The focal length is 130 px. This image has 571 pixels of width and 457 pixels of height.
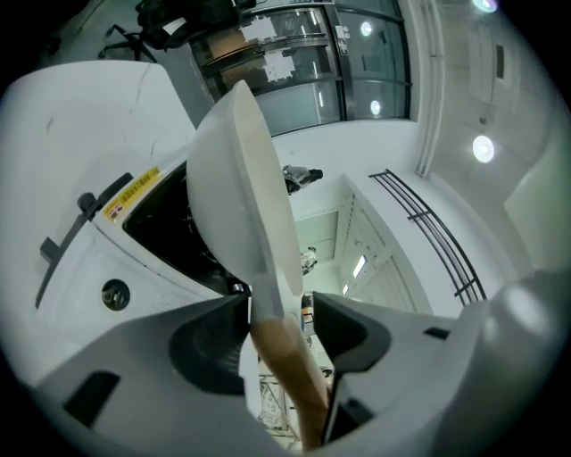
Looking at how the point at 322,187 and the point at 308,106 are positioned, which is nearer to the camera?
the point at 308,106

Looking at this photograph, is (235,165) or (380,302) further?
(380,302)

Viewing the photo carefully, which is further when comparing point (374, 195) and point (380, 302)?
point (380, 302)

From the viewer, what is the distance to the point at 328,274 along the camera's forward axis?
625.3 cm

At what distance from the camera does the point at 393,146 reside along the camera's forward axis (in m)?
2.376

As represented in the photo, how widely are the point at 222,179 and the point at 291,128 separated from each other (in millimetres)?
3109

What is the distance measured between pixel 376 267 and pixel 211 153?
321.4 cm

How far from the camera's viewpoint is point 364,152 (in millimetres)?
2532

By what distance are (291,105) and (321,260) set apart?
19.143 ft

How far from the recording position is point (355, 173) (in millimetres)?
2804

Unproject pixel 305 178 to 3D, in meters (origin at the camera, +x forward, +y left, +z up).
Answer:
(1.959, -0.327, 0.745)

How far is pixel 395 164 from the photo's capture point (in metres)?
2.692

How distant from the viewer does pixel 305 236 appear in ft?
15.514

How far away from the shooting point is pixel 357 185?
2.548 metres

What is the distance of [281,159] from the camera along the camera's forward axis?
8.688 ft

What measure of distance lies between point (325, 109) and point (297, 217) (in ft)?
9.057

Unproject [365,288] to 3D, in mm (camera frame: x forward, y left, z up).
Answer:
(3484, -2436, -1823)

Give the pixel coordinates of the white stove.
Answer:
(135,228)
